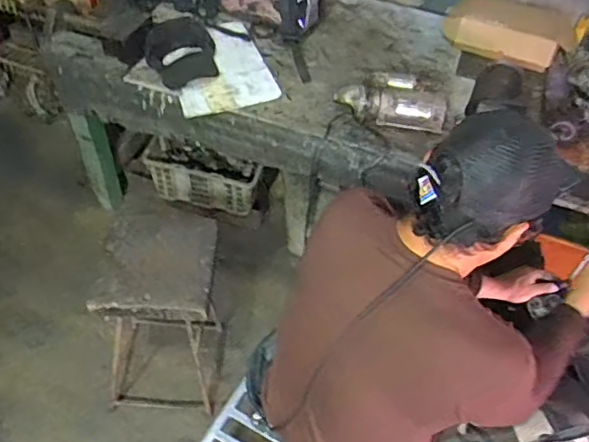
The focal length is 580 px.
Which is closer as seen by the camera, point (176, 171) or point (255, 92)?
point (255, 92)

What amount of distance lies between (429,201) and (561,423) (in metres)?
0.576

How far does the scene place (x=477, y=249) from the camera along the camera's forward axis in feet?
2.661

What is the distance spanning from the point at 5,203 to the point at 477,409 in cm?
170.2

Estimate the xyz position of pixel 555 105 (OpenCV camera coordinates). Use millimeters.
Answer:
(747, -331, 1654)

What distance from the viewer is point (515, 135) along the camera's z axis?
0.775 metres

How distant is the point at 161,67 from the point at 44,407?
3.165 ft

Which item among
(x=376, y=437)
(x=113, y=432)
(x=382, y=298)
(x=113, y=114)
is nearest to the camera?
(x=382, y=298)

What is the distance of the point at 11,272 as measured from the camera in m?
1.794

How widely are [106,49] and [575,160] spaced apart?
4.291 ft

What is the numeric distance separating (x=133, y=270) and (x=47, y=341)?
2.037ft

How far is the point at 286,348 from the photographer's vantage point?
3.459 feet

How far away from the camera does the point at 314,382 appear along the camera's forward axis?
3.039ft

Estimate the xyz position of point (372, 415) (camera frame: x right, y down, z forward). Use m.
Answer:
(0.124, 0.310, 0.921)

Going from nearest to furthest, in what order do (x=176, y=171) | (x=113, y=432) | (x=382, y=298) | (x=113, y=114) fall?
(x=382, y=298), (x=113, y=432), (x=113, y=114), (x=176, y=171)

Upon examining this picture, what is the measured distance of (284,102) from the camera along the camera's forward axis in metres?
1.533

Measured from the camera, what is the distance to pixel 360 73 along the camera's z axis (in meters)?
1.671

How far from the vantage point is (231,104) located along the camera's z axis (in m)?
1.525

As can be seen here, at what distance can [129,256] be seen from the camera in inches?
49.59

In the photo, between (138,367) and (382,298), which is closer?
(382,298)

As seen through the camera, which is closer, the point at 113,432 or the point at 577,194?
the point at 113,432

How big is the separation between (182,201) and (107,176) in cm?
25.8

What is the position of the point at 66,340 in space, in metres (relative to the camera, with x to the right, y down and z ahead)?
(-0.659, 0.344, 1.669)
